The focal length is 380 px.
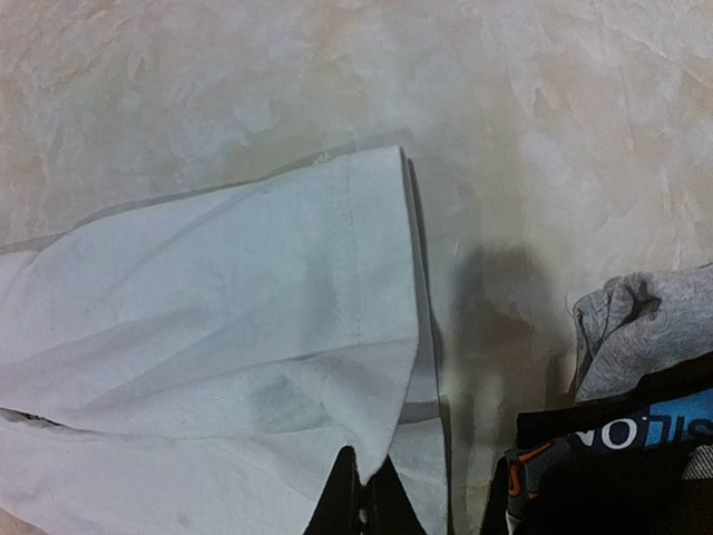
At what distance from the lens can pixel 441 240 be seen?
14.6cm

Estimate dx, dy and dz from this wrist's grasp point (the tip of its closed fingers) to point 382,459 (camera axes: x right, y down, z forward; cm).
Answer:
(0.5, -0.7, -1.2)

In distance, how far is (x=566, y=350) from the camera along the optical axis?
13.8 cm

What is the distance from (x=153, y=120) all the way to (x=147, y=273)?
0.078 meters

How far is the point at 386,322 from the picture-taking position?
14.8 centimetres

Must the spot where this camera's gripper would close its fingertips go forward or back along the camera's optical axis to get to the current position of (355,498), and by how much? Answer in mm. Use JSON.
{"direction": "back", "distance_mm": 25}

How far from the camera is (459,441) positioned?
0.478ft

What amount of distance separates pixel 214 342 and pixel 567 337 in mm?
151

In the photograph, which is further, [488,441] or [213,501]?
[213,501]

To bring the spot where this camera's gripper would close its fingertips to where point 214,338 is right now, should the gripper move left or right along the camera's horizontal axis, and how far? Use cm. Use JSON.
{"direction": "left", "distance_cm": 6.4}

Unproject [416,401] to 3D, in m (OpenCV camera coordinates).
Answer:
(0.023, 0.055, 0.147)

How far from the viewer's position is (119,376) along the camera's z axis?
0.162 meters

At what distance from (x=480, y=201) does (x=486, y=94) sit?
1.83 inches

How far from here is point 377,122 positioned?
14.9 centimetres

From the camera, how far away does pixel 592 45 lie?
133 mm

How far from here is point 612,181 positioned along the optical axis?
5.28 inches

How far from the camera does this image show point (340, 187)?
0.482 feet

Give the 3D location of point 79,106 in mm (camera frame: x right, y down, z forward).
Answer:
(-171, -98, 175)

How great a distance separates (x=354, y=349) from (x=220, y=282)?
6.4cm

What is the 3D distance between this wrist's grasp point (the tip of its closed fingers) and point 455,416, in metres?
0.066

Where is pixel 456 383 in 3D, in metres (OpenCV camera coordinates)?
(0.040, 0.048, 0.146)

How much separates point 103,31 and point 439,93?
214 millimetres

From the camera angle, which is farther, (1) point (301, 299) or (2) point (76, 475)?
(2) point (76, 475)

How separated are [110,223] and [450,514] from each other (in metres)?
0.216
